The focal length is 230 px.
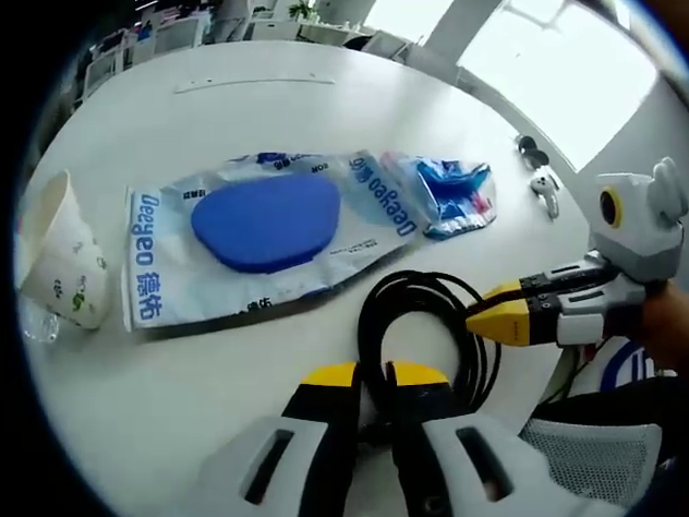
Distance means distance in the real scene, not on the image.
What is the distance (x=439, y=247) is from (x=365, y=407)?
14.5cm

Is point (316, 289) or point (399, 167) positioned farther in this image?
point (399, 167)

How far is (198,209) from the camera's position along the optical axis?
0.431 feet

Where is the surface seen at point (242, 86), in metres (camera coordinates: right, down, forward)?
(-0.166, -0.265, 0.259)

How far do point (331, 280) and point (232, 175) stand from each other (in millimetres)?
112

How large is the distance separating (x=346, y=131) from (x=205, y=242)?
20.7 cm

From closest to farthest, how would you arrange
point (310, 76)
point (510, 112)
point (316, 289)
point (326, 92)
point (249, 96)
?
point (316, 289), point (249, 96), point (326, 92), point (310, 76), point (510, 112)

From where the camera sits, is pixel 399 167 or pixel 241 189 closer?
pixel 241 189

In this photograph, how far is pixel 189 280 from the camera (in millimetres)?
111

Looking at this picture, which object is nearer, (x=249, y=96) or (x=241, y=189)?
(x=241, y=189)

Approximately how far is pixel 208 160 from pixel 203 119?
9.3cm

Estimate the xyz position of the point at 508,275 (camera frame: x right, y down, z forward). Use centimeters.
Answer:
(18.0, 1.8, 20.8)

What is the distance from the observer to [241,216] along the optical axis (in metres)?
0.14

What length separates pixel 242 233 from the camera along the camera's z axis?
0.437 ft

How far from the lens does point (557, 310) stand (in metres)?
0.09

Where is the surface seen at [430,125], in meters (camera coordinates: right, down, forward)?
(0.152, -0.248, 0.356)

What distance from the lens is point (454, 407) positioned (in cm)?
6.1

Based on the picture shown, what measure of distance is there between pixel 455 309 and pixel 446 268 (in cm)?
4.1

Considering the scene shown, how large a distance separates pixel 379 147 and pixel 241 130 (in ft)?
0.52

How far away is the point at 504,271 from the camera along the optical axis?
0.21m

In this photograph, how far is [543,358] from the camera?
16.6 centimetres

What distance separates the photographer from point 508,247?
23.7cm

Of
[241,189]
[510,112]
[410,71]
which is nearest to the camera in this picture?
[241,189]
